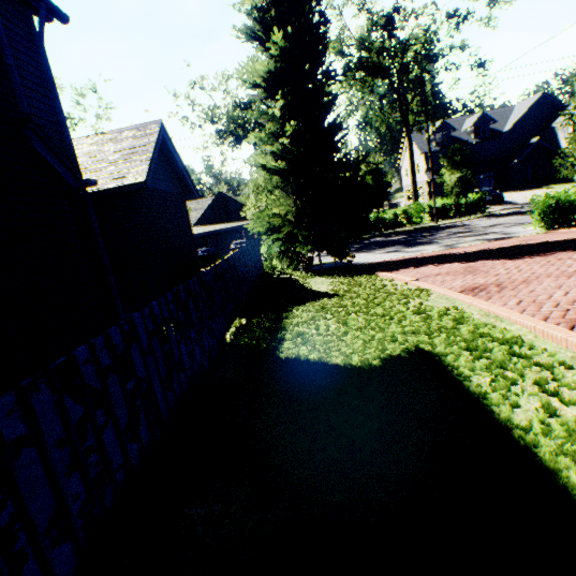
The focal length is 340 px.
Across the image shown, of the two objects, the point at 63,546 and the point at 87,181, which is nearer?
the point at 63,546

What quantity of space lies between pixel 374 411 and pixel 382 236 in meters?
29.0

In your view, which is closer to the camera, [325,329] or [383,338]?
[383,338]

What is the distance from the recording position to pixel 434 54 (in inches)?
1102

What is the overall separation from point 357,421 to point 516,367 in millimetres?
1949

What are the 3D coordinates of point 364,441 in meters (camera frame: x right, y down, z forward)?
(0.58, 1.17, 2.62)

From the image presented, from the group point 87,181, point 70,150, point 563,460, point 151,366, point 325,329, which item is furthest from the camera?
point 70,150

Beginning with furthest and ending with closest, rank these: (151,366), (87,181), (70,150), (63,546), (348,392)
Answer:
(70,150) > (87,181) > (348,392) > (151,366) > (63,546)

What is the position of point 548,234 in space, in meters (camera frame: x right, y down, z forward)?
(12.02, -2.47, 16.27)

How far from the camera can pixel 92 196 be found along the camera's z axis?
9433 millimetres

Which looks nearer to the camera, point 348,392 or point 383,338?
point 348,392

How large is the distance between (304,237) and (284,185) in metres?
3.50

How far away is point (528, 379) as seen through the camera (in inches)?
135

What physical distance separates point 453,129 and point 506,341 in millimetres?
50192

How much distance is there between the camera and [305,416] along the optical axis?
10.3 feet

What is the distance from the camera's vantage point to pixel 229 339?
6.15m

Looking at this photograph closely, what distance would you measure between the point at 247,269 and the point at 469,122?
50174 mm

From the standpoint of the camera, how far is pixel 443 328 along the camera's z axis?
4791 mm

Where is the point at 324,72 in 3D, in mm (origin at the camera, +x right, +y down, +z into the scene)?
(1561, -9377, 15070)

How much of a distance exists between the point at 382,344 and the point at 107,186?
352 inches

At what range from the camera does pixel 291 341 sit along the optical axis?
218 inches

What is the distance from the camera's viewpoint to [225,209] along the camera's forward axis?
143ft

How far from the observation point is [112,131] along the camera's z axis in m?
11.8
